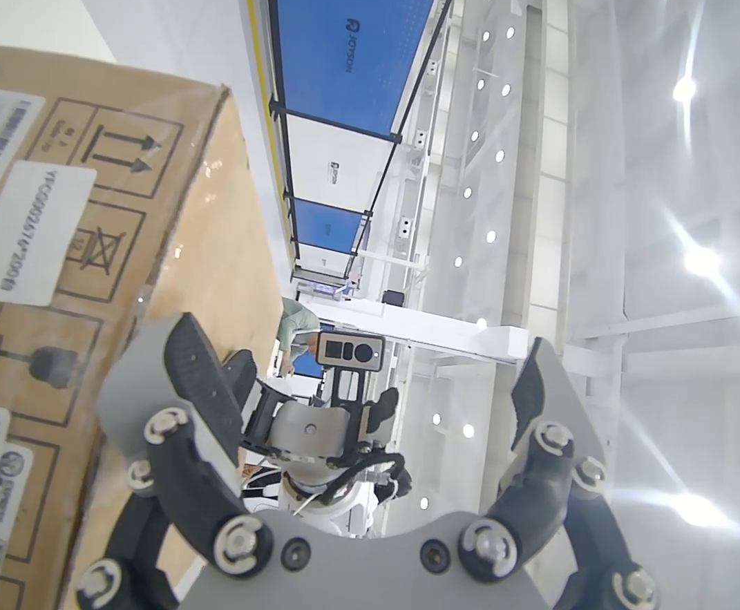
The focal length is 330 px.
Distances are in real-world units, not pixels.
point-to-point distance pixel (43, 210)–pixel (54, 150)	2.3 cm.
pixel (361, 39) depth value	215.1 cm.
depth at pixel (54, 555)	7.8 cm.
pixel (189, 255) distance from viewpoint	12.3 cm.
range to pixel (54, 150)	10.8 cm.
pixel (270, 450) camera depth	23.3 cm.
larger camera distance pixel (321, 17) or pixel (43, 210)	Pixel (321, 17).
